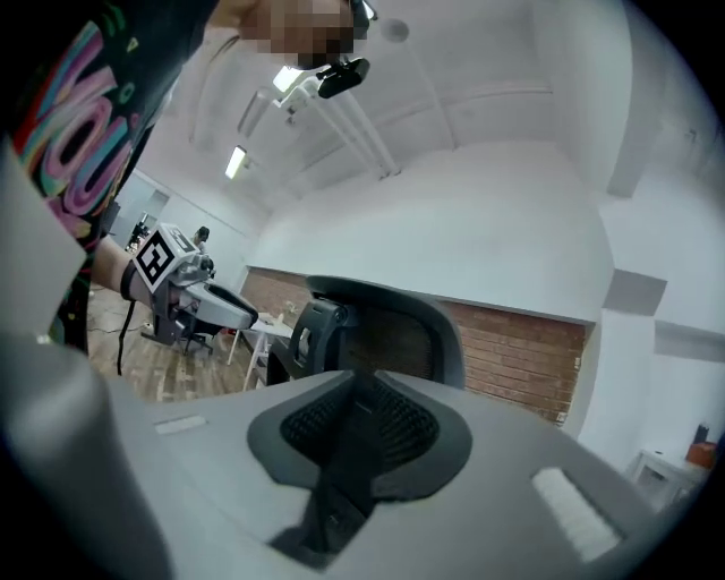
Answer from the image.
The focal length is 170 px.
Relative to the camera, is the spot at <221, 286> nearer than the spot at <287, 275>? True or false?
True.
Relative to the camera, is the spot at <312, 154> nearer than the spot at <270, 261>? True or false?
True.
Relative to the camera, is the spot at <233, 158> nearer than the spot at <480, 337>? True or false?
False.
How far is the spot at <272, 161> from me, looking through this camera? Report lengths in cm.
236 centimeters.
Please give distance of the spot at <480, 337> from the spot at <233, 158>. Report lengths in cm.
387 centimeters.
Based on this photo, what's the distance between the spot at <270, 261> and the spot at <287, 275>? Report lengths in cm.
68 centimeters.
